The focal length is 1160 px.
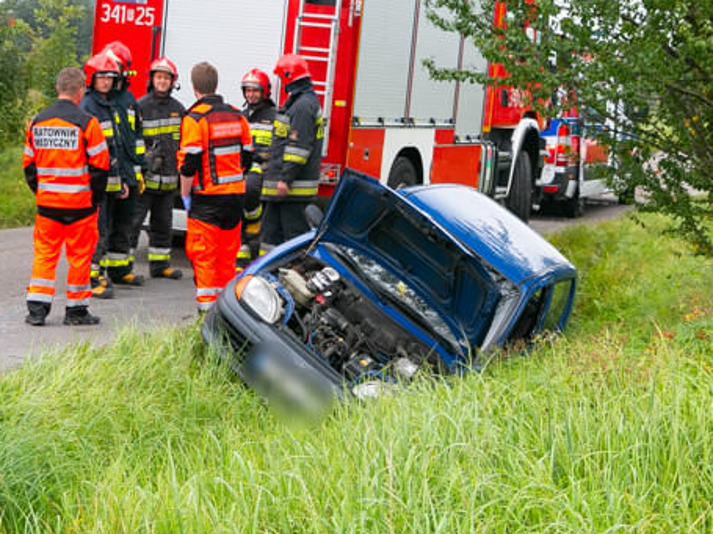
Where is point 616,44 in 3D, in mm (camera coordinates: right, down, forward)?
(1767, -1517, 8049)

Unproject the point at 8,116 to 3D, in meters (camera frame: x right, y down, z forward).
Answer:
(-4.61, -1.99, 15.11)

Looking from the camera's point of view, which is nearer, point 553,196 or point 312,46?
point 312,46

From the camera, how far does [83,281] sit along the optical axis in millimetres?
8039

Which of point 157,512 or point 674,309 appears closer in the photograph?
point 157,512

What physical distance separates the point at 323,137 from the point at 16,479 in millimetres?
6186

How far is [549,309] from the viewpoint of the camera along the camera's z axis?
6677mm

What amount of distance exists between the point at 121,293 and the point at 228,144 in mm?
1820

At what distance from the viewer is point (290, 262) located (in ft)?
21.7

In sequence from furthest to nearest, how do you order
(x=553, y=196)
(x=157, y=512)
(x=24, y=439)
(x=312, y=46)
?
1. (x=553, y=196)
2. (x=312, y=46)
3. (x=24, y=439)
4. (x=157, y=512)

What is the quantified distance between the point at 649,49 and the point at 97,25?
5.42m

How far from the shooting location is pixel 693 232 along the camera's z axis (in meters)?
8.47

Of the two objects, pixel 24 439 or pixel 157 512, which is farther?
pixel 24 439

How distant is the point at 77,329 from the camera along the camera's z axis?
7.96 m

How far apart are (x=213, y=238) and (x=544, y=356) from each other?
329 centimetres

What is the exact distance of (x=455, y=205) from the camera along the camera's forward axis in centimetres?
719

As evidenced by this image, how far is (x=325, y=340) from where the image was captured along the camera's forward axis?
6018mm

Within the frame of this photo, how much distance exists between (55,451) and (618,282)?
6.51m

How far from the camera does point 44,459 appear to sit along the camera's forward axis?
4.71 metres

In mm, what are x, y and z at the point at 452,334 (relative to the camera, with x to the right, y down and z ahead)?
(501, 356, 6176)

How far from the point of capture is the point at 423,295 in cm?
643

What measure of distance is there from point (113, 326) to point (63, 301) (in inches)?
44.8

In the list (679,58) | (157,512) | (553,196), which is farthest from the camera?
(553,196)
